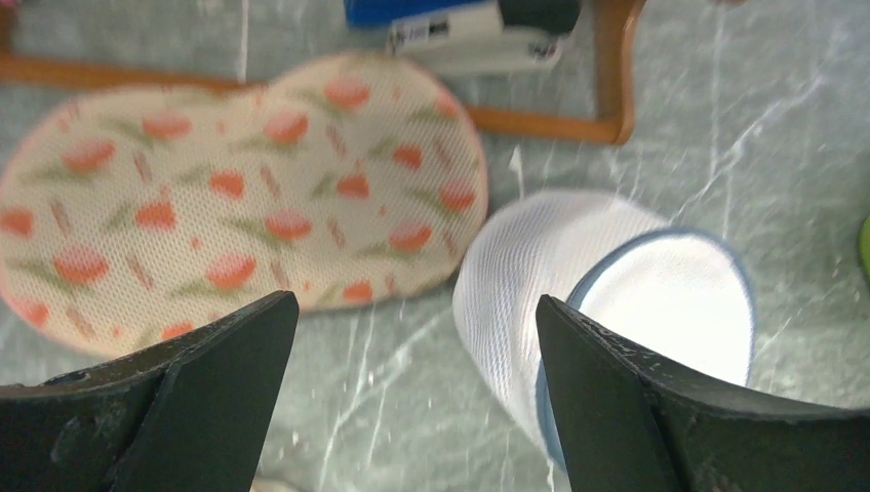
The laundry bag seen at x=236, y=195 — how far ahead of the fingertips along the approach axis? 12.0 cm
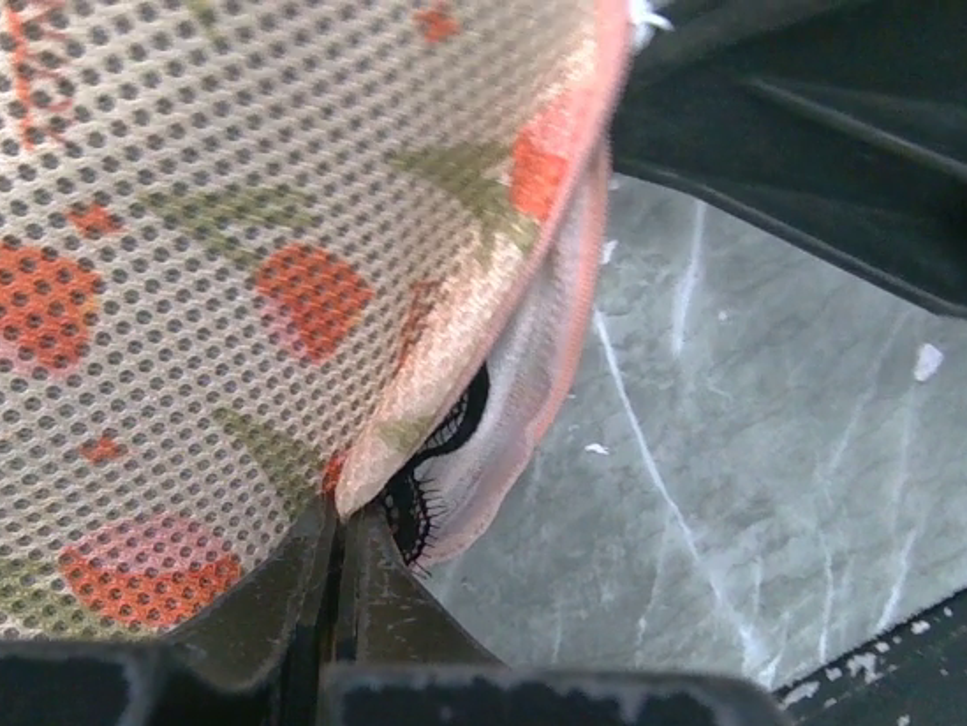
The bra seen at x=437, y=462 — how far ahead of the fingertips along the approach axis? 1.2 cm
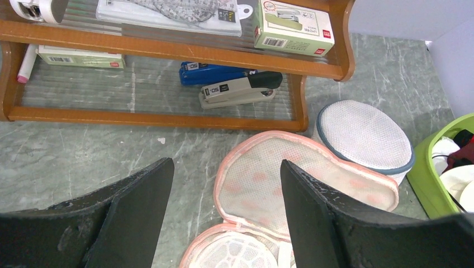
The stapler seen at x=240, y=90 — how far ahead of the fingertips along the approach axis? 24.3 cm
